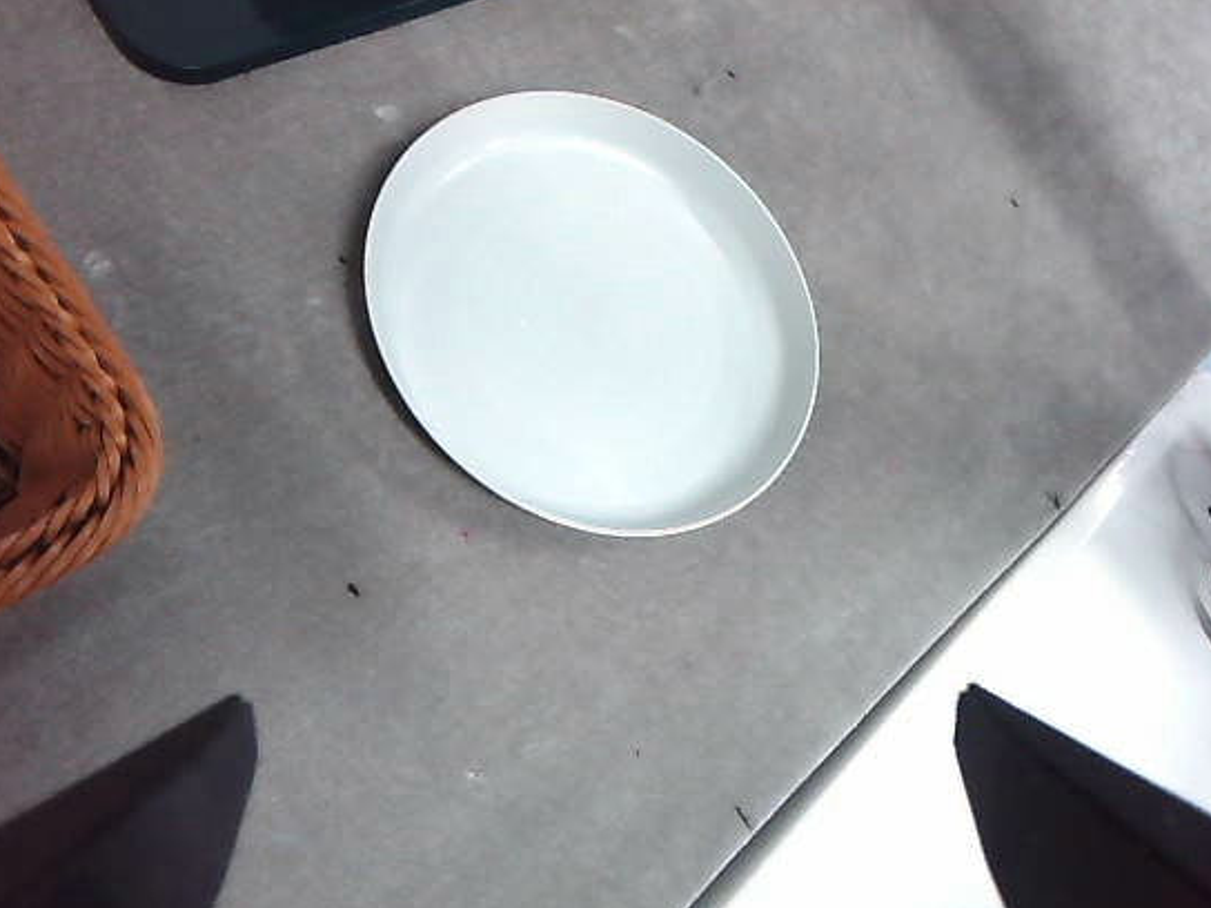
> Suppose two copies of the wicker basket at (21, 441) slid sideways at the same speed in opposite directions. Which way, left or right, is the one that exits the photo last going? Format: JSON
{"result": "right"}
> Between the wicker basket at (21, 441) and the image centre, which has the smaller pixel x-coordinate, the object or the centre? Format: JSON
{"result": "the object"}
